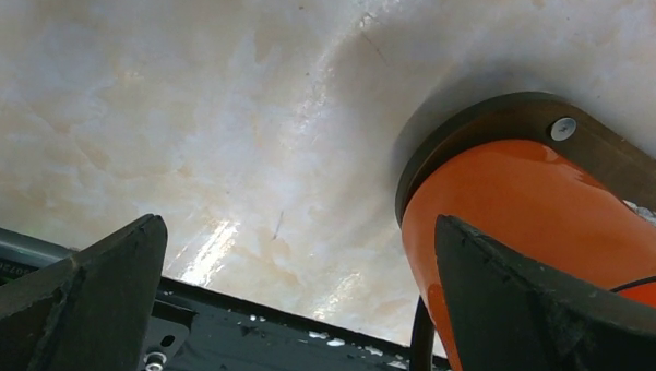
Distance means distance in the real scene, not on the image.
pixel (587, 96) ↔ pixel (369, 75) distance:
11.4 cm
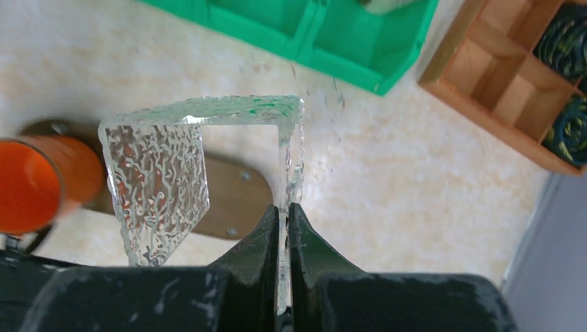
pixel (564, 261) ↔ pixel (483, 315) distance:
61.0 cm
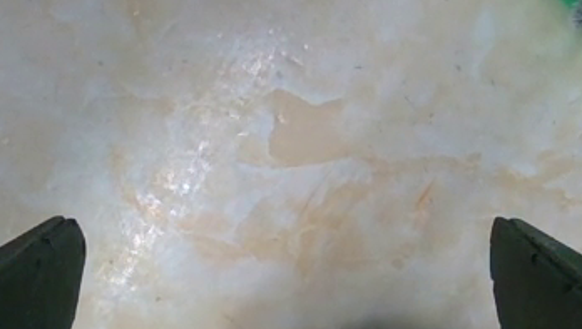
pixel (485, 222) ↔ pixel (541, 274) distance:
20.1 cm
